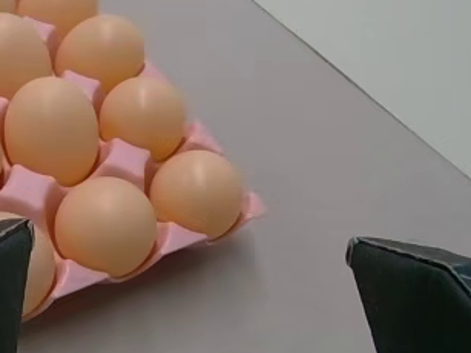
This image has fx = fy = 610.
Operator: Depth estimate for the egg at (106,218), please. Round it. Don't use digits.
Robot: Twenty-two centimetres
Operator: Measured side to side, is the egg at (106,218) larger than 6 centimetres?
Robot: No
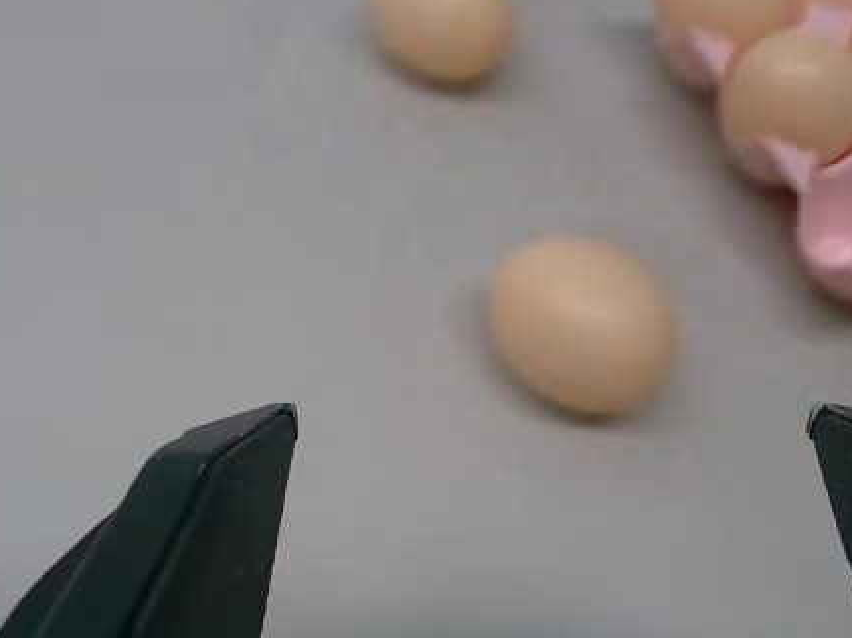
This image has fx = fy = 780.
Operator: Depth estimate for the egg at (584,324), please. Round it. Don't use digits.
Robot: Seventeen centimetres
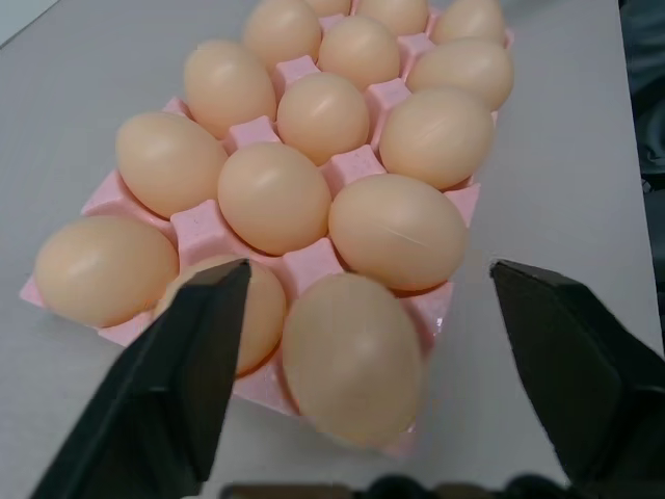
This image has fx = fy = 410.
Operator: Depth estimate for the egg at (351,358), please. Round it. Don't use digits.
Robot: Ten centimetres
